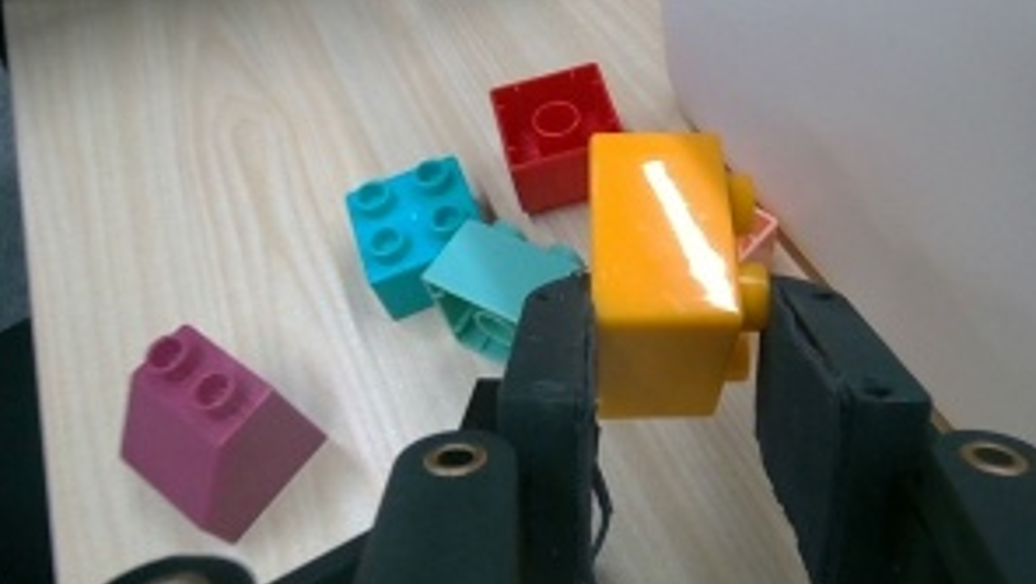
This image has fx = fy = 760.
Suppose the magenta brick at (218, 438) is to be moved into the small orange plastic building block at (677, 295)'s column of the photo. Is the needed shift toward the left?
no
Does the small orange plastic building block at (677, 295) fall short of being as far from the camera as the magenta brick at (218, 438)?
yes
Counting the magenta brick at (218, 438) and the small orange plastic building block at (677, 295), how many lie further right in the image than the small orange plastic building block at (677, 295): none or one?
none
